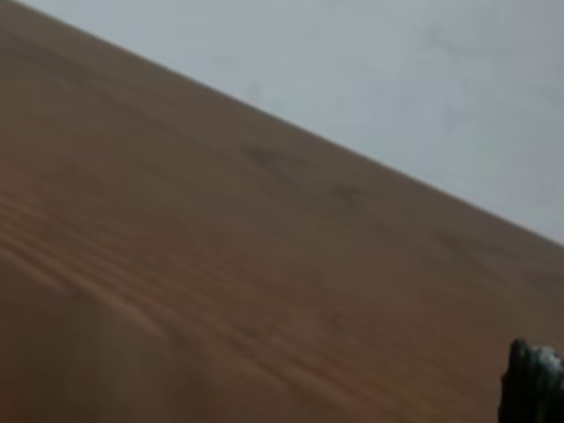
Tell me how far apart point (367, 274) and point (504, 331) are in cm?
11.7

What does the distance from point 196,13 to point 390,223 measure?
289mm

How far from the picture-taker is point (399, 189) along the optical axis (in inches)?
23.88

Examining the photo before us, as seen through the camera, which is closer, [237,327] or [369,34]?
[237,327]

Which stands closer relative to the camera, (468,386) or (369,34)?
(468,386)

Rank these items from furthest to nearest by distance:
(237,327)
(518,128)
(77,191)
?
(518,128) → (77,191) → (237,327)

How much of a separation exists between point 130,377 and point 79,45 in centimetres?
40.3

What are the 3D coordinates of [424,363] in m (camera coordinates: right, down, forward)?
(0.093, 0.100, 0.398)

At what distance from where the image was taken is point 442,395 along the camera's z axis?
37.9 centimetres

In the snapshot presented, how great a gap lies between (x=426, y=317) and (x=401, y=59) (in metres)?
0.272

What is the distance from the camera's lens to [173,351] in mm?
317

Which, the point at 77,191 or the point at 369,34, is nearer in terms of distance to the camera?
the point at 77,191

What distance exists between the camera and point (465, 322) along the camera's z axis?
458 millimetres

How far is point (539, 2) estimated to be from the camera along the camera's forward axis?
0.543m

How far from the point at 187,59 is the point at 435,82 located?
259mm

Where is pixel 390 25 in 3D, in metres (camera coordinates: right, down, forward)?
(0.106, -0.184, 0.568)

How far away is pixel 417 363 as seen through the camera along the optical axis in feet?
1.294

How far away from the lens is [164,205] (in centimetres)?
41.8

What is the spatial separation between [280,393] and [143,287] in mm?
100

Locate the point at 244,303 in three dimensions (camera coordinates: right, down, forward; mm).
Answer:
(-24, 57, 370)

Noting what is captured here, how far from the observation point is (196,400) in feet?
0.979

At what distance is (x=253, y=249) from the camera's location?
1.375 ft

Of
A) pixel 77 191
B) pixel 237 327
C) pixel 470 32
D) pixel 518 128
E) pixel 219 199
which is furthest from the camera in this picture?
pixel 518 128
